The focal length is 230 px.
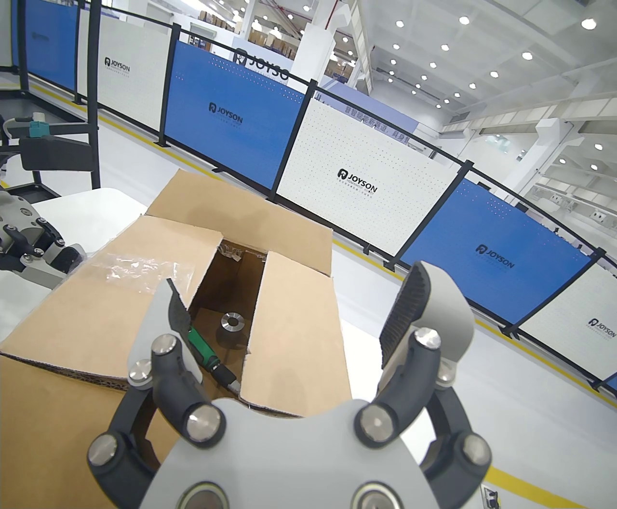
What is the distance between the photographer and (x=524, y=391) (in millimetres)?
1765

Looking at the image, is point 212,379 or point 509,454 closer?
point 212,379

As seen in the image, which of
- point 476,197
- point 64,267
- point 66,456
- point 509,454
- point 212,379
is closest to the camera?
point 66,456

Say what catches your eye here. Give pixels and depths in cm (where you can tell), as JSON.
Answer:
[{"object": "metal ring", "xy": [231, 324]}, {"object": "green-handled screwdriver", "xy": [203, 350], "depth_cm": 35.3}]

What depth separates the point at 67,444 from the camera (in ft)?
0.421

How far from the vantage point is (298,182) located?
2.453m

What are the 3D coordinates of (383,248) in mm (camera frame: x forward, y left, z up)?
(2518, -900, 63)

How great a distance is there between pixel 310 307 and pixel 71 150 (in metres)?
0.322

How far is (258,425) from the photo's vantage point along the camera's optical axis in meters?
0.057

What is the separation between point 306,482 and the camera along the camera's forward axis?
4.7cm

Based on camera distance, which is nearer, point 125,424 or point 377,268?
point 125,424

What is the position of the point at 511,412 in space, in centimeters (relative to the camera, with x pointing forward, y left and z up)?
(151.2, -147.8, -109.1)

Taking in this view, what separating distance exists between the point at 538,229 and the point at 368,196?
5.109ft

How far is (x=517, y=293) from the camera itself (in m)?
2.250

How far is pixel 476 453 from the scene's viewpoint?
0.060 m

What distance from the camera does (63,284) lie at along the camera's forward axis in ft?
0.727

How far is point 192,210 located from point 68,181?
5.929 ft

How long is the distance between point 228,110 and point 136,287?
260.2 cm
